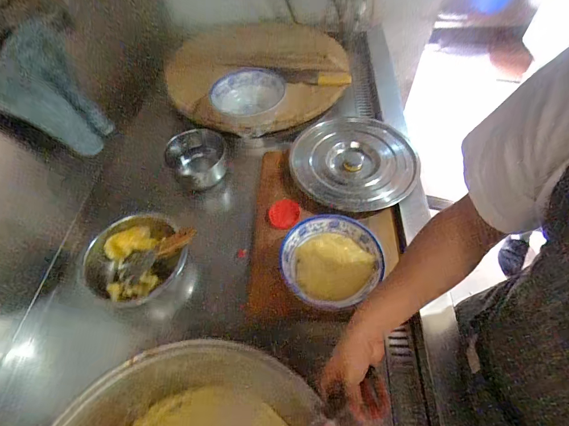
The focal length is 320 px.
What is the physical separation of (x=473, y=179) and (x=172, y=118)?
2.251 ft

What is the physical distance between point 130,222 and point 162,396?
36.8cm

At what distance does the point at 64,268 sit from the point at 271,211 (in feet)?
1.722

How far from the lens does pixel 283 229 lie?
0.735 m

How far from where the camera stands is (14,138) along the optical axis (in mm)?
641

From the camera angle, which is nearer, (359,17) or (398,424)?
(398,424)

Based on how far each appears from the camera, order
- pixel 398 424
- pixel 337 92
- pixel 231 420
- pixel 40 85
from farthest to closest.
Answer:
1. pixel 337 92
2. pixel 231 420
3. pixel 40 85
4. pixel 398 424

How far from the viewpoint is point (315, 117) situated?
2.924 feet

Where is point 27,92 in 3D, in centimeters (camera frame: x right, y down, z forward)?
(-46.5, -21.9, 58.8)

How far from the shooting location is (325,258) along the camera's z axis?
62.1cm

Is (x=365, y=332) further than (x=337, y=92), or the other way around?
(x=337, y=92)

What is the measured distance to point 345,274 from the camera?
2.000ft

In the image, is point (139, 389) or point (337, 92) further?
point (337, 92)

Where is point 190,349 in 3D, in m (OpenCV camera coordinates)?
(-0.166, 0.243, 0.577)

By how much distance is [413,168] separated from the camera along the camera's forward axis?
2.522 ft

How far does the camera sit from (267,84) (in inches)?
37.29

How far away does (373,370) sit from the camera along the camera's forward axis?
458 millimetres

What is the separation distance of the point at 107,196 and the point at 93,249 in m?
0.151

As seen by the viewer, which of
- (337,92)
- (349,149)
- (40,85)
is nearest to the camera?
(40,85)

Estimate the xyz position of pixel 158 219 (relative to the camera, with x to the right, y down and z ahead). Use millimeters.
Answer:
(-284, 15, 732)

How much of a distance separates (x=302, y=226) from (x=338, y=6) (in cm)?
87.4

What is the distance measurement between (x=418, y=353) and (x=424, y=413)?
92 millimetres

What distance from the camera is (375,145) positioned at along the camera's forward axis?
852mm
